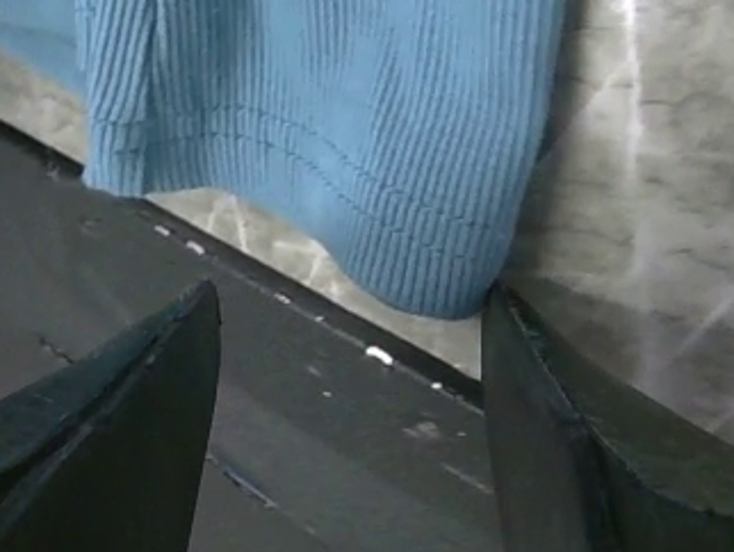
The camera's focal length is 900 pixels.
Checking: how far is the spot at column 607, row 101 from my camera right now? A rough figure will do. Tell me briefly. I'd say 5 inches.
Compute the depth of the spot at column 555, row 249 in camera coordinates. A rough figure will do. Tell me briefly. Maybe 5 inches.
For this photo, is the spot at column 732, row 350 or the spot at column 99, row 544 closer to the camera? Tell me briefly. Looks like the spot at column 99, row 544.
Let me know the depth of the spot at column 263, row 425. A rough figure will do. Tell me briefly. 8 inches, roughly.
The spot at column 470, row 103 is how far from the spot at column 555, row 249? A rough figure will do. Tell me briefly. That's roughly 1 inch.
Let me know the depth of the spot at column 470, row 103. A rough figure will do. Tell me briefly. That's 5 inches.
